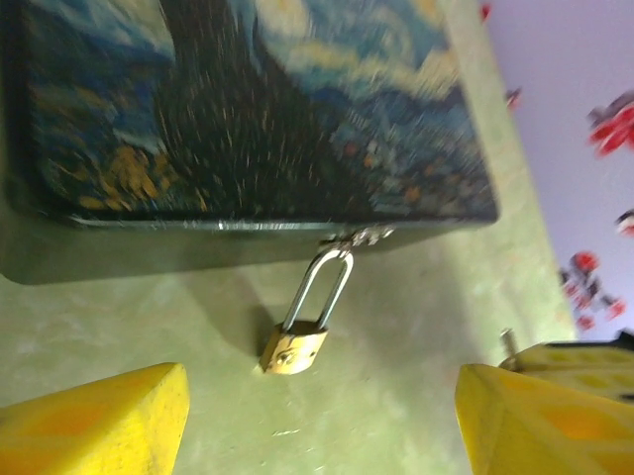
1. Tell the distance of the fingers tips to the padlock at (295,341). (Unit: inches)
3.9 inches
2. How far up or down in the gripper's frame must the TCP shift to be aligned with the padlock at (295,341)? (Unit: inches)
2.6 inches down
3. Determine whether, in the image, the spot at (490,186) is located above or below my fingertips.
above
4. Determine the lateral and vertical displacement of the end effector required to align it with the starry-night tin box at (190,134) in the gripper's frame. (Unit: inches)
1.5 inches left and 1.8 inches up
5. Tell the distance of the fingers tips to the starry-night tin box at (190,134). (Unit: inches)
2.8 inches
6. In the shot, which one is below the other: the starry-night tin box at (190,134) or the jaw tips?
the jaw tips
